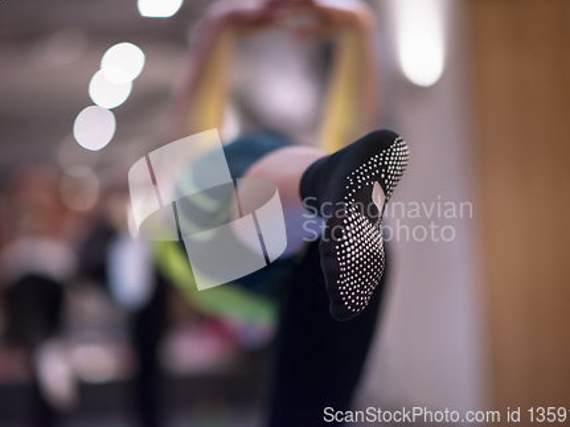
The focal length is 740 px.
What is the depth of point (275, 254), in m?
1.067
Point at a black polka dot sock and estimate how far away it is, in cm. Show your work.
Pixel: (353, 214)
Edge pixels: (340, 319), (364, 136)
Size in the image = sqrt((364 - 340)**2 + (319 - 136)**2) = 185 px
Actual size ~ 22.0 cm
Distance = focal length * actual size / size in the image = 740 * 22.0 / 185 = 88.0 cm
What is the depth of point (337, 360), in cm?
104.6
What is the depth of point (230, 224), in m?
1.067
